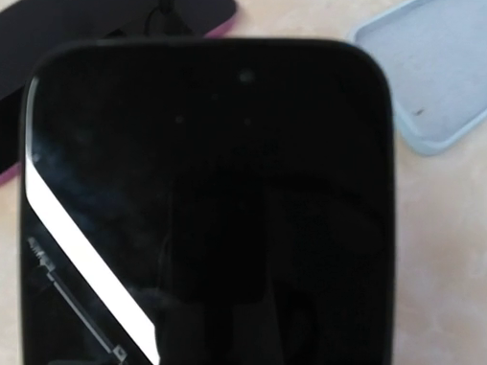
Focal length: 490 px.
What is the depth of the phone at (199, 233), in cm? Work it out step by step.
Physical span: about 7.0 cm
Opposite edges: (20, 234), (394, 233)
Span in pixels = sqrt((394 - 20)^2 + (234 - 233)^2) = 374 px
Depth = focal length * physical span / span in pixels = 490 * 7.0 / 374 = 9.2 cm
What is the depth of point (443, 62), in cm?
24.3
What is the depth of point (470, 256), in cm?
21.9
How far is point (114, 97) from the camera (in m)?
0.09
